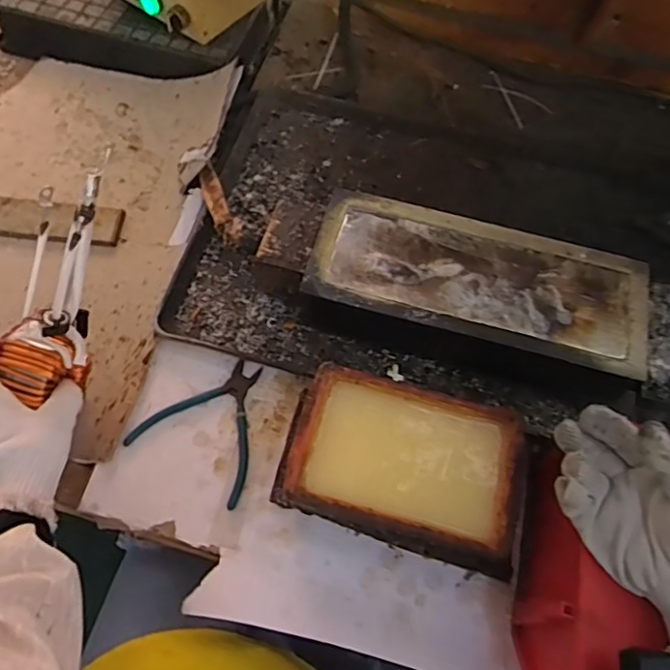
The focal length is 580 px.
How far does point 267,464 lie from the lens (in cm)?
57.9

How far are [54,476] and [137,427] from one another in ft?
0.30

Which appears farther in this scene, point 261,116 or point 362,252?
point 261,116

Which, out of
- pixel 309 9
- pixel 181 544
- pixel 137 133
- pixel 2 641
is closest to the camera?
pixel 2 641

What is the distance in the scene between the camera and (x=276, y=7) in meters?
0.91

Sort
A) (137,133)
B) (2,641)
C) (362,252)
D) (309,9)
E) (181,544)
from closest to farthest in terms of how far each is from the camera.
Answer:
(2,641), (181,544), (362,252), (137,133), (309,9)

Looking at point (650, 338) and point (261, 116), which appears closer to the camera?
point (650, 338)

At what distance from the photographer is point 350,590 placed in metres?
0.53

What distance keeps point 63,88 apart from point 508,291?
68.8 cm

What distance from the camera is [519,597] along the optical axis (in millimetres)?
537

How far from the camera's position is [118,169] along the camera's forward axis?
0.77m

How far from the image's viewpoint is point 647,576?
1.363 ft

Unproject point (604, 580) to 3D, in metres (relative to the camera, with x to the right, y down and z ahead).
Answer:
(0.202, 0.184, 0.433)

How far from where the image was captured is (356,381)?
562 mm

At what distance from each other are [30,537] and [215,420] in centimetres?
20.9

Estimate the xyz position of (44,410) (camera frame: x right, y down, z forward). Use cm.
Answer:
(-25.8, 6.6, 51.3)

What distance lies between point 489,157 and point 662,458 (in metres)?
0.51

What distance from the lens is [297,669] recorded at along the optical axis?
0.58 metres

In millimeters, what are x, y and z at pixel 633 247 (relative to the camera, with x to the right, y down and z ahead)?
(384, -113, 745)

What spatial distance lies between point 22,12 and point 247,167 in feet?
1.31

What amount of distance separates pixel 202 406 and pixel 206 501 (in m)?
0.10

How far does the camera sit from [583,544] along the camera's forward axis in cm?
44.4

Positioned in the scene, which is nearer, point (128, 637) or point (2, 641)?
point (2, 641)
